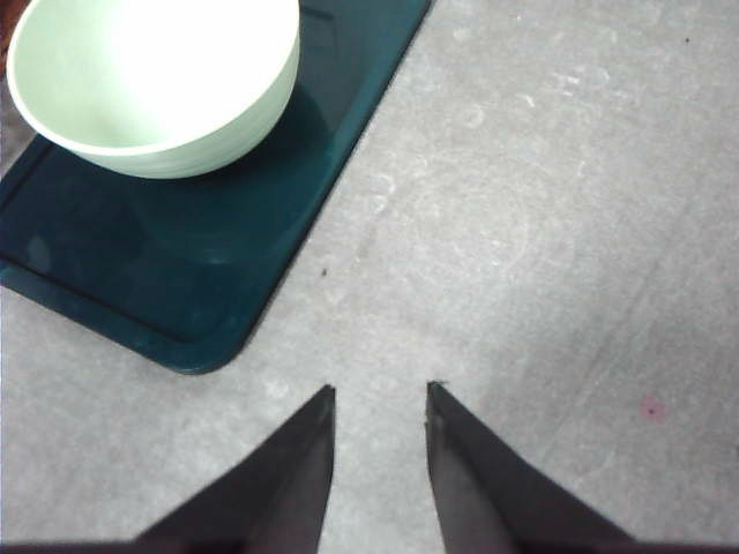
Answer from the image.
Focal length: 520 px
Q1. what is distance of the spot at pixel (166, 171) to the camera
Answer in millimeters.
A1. 230

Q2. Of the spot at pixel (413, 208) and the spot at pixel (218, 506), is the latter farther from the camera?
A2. no

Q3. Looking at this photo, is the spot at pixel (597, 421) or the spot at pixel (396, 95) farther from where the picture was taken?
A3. spot at pixel (396, 95)

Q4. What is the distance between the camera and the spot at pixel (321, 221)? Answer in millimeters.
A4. 267

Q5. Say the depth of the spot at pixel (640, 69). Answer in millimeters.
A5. 286

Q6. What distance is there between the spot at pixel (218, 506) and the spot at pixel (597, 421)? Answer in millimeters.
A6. 191

